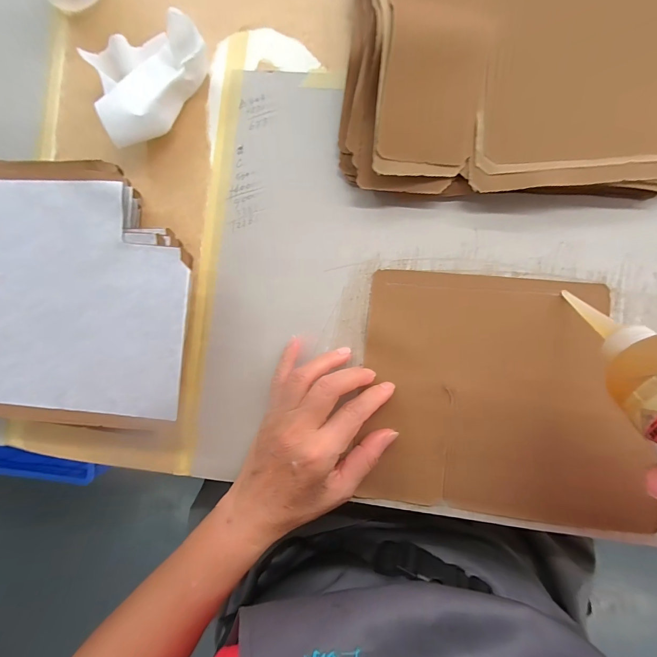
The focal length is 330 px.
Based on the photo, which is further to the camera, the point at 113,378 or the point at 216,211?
the point at 216,211

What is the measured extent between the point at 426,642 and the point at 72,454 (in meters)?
0.322

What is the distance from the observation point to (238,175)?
0.289 m

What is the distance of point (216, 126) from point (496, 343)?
305mm

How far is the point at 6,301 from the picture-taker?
0.831ft

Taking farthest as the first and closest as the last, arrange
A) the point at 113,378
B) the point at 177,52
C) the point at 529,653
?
the point at 177,52
the point at 113,378
the point at 529,653

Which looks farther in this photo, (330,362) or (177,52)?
(177,52)

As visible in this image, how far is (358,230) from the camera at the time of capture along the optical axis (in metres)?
0.280

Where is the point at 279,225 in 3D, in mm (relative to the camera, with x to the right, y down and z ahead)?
(-42, -89, 286)

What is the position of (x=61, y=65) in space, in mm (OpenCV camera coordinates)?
(-241, -237, 304)

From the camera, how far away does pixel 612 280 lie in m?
0.263

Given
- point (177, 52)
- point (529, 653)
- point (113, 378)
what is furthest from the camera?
point (177, 52)

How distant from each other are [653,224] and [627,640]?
125.0cm

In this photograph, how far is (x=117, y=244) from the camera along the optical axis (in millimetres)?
247

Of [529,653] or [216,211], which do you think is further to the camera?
[216,211]

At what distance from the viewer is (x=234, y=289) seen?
0.290 m

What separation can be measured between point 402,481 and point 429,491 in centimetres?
2.3

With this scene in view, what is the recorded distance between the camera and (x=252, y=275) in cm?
28.9

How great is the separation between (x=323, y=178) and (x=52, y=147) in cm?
24.6

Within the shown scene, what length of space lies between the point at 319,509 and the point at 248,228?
9.28 inches

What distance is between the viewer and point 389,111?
0.791ft

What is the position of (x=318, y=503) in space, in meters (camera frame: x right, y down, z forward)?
(-0.007, 0.130, 0.236)

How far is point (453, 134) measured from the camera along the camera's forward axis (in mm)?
253
